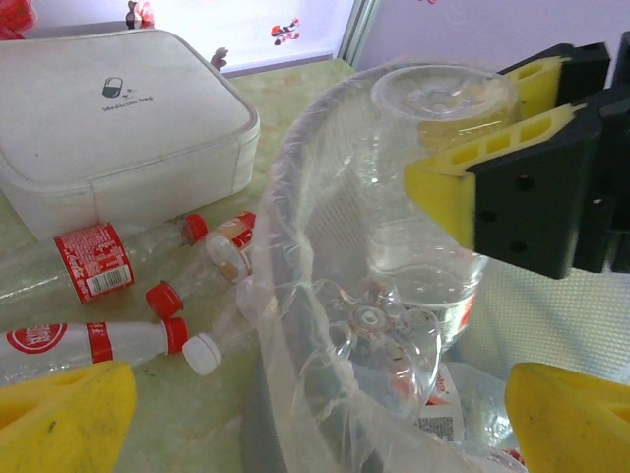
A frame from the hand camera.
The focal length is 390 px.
Hey, quick one: is the bin at pixel (x=284, y=212) or the white box at pixel (x=118, y=108) farther from the gripper's fingertips? Answer: the white box
If the robot picked up the bin at pixel (x=284, y=212) and carried it to the loose bottles, would that object end up farther from the camera or closer to it than where it started? Answer: farther
Toward the bin at pixel (x=284, y=212): must the loose bottles shift left or right in the frame? Answer: right
Tell me whether the loose bottles needs to go down or up in the image to reach the white box at pixel (x=118, y=108). Answer: up
